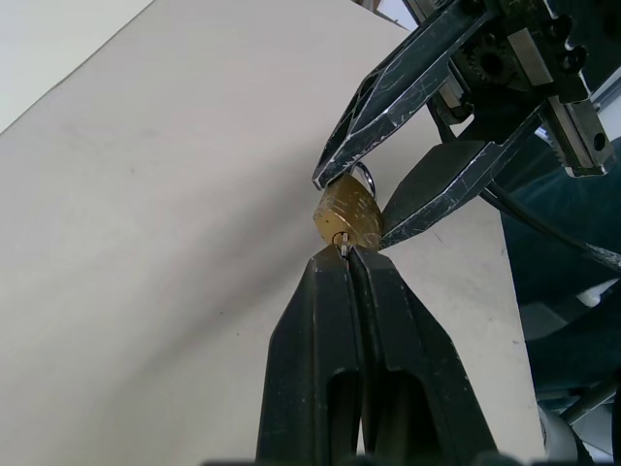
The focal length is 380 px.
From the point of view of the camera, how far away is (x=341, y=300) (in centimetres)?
7.1

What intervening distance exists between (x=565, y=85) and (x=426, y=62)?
0.045 meters

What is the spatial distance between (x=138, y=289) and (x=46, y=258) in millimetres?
48

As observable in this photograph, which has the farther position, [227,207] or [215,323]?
[227,207]

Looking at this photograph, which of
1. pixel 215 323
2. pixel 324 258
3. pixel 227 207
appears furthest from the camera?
pixel 227 207

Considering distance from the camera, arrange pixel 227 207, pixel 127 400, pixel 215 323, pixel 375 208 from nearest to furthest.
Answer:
pixel 375 208
pixel 127 400
pixel 215 323
pixel 227 207

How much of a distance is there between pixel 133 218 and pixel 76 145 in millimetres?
68

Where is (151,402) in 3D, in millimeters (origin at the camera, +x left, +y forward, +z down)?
(73, 173, 77)

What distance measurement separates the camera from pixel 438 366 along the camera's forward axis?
62 millimetres

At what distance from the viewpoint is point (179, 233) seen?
0.231 m

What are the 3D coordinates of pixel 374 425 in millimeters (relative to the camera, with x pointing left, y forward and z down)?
(-11, 66, 33)

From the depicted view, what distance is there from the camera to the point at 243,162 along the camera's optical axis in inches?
11.21

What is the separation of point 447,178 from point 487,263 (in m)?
0.222

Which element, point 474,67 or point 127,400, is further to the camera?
point 127,400

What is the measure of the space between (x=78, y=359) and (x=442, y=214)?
170 mm

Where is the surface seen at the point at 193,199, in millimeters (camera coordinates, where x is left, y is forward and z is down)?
(76, 249, -23)

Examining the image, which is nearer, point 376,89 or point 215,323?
point 376,89

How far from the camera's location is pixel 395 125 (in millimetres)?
108

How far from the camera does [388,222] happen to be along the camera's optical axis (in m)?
0.117

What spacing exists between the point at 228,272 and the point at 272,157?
11.0 centimetres

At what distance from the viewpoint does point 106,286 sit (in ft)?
0.646

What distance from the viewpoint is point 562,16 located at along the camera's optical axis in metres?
0.104

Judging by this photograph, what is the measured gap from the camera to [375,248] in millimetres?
105
